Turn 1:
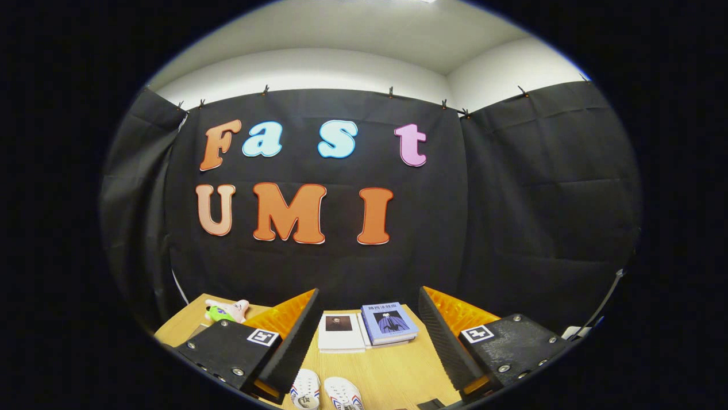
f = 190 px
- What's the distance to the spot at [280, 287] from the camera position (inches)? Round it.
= 31
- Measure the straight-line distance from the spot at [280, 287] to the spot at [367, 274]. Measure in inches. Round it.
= 18
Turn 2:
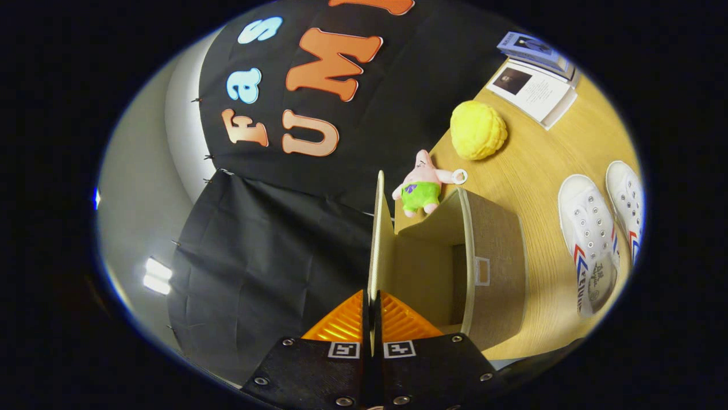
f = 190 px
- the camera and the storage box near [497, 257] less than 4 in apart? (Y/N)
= N
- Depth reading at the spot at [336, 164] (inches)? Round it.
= 38
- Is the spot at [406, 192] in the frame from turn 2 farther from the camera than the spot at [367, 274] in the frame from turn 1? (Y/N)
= N
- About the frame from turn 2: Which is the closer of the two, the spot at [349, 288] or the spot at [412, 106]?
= spot at [412, 106]
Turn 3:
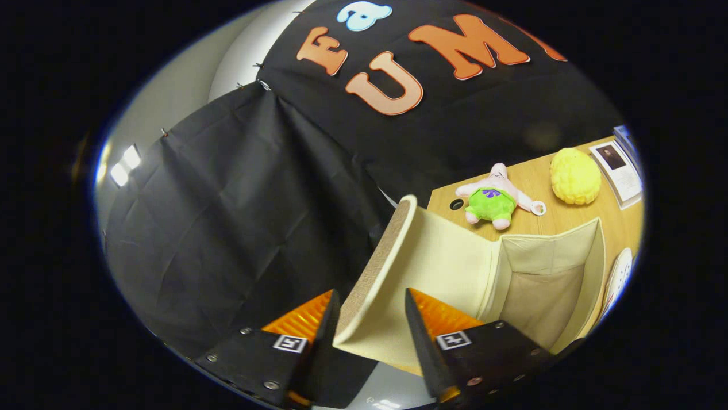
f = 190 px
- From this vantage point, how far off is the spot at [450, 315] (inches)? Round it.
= 3
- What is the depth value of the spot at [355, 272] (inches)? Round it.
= 33
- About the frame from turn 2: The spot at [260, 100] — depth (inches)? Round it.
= 26
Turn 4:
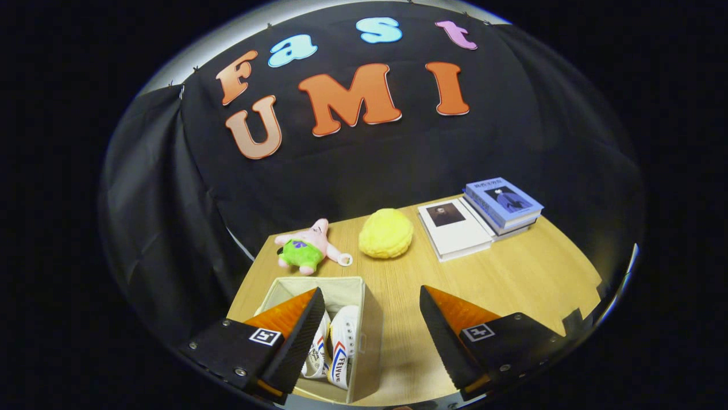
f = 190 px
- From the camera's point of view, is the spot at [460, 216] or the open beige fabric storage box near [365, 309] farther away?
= spot at [460, 216]
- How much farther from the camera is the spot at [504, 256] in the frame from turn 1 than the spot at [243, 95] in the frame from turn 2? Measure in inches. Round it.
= 5
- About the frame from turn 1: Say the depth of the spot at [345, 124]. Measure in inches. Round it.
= 36
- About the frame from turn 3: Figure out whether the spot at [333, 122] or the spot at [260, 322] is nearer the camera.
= spot at [260, 322]
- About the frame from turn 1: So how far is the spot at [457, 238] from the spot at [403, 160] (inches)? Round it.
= 23
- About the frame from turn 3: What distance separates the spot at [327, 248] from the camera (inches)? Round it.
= 31
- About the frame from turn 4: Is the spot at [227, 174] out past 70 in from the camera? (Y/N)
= N
